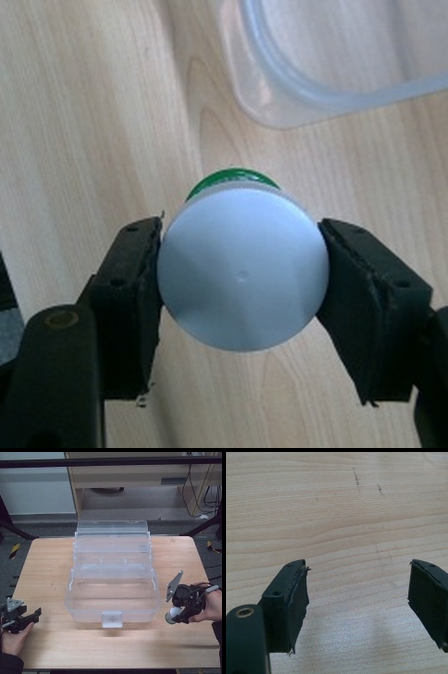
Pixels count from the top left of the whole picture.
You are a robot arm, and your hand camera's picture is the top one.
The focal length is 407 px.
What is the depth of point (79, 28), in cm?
21.8
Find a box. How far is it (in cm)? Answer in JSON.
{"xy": [388, 56], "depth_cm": 22.6}
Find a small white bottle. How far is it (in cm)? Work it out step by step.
Location: (241, 279)
Opposite edges: (182, 327), (301, 207)
Size in the image = √((301 - 182)² + (327 - 207)²) = 169 px
Real size ≈ 3.8 cm
Distance = focal length × real size / size in the image = 407 × 3.8 / 169 = 9.2 cm
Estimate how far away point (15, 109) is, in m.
0.221
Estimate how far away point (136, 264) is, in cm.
8.0
